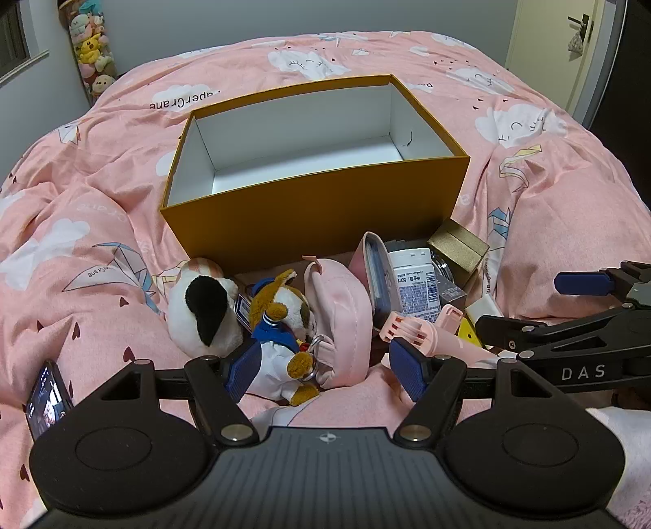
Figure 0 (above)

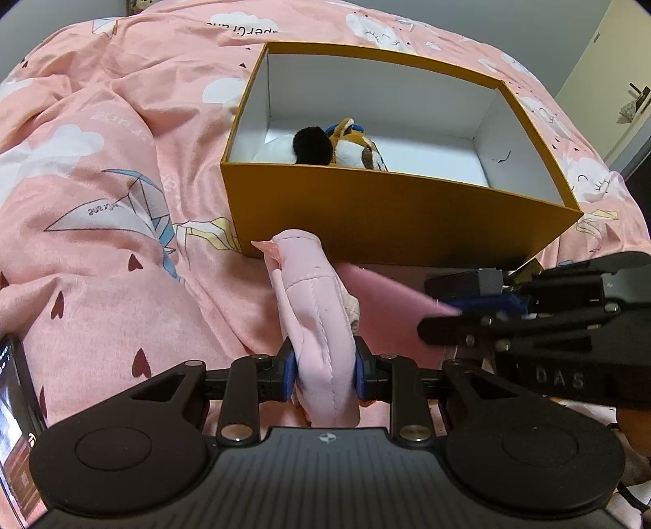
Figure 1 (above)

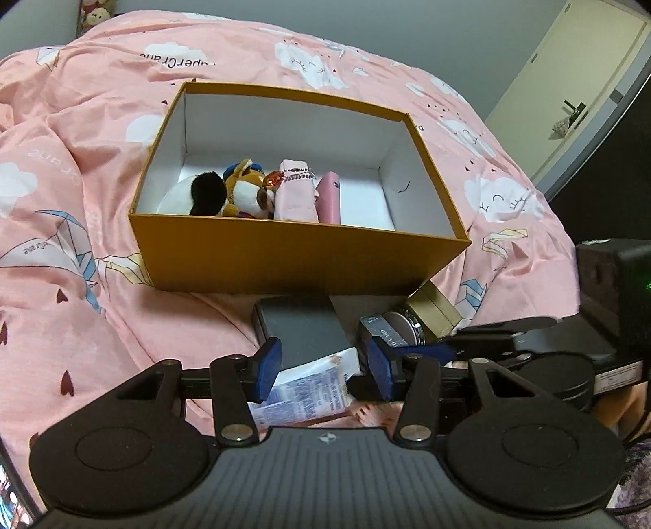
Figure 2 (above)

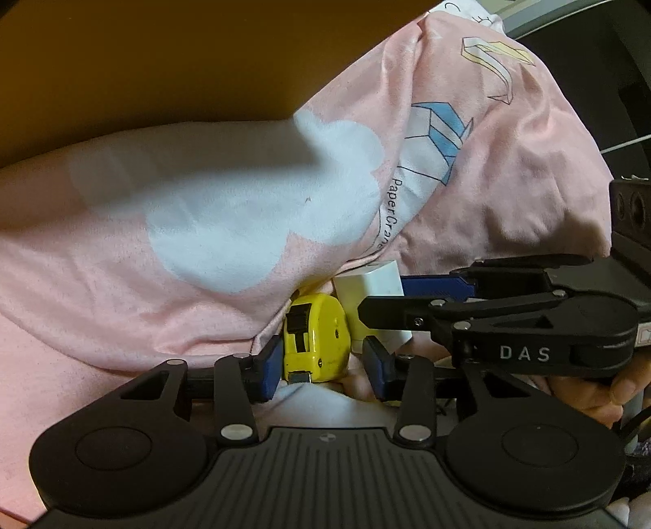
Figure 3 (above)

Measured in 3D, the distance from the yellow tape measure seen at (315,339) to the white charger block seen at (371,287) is 3.4 cm.
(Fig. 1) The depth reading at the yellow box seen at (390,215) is 20.7 cm.
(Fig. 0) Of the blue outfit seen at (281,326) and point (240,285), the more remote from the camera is point (240,285).
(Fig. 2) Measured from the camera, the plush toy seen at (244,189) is 26.9 cm away.
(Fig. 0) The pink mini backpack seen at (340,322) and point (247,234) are 13.1 cm apart.
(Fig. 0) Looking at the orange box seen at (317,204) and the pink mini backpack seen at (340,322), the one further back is the orange box.
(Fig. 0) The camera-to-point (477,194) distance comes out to 35.9 cm.
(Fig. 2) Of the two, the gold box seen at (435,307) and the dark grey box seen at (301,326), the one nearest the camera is the dark grey box.
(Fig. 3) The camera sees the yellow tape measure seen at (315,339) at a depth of 12.0 cm.
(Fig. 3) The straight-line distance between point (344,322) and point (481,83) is 16.9 cm.
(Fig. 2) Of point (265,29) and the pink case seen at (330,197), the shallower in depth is the pink case seen at (330,197).
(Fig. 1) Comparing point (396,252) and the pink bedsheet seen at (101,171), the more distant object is point (396,252).
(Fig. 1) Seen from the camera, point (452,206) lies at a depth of 19.4 cm.
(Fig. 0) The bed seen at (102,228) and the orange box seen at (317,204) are 25.5 cm apart.
